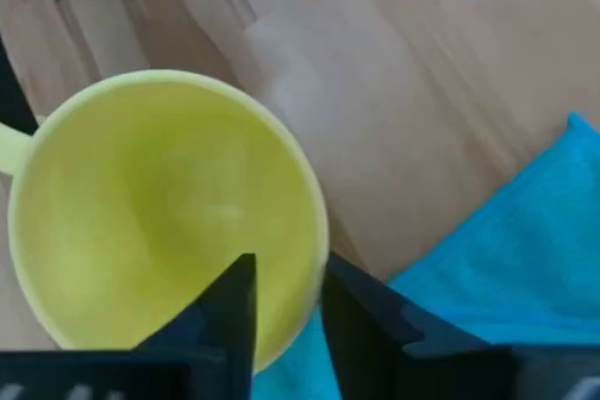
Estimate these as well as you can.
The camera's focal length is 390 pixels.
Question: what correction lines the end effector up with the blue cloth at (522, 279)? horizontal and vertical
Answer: 9.5 cm to the right and 2.4 cm down

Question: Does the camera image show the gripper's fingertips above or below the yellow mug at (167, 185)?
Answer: below

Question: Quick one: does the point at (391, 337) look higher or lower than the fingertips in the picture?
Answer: lower

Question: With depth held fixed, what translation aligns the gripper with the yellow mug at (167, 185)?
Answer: 4.2 cm to the left and 1.2 cm up

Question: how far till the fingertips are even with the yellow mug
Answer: 4.0 cm

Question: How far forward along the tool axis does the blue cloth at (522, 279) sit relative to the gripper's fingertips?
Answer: 3.4 cm

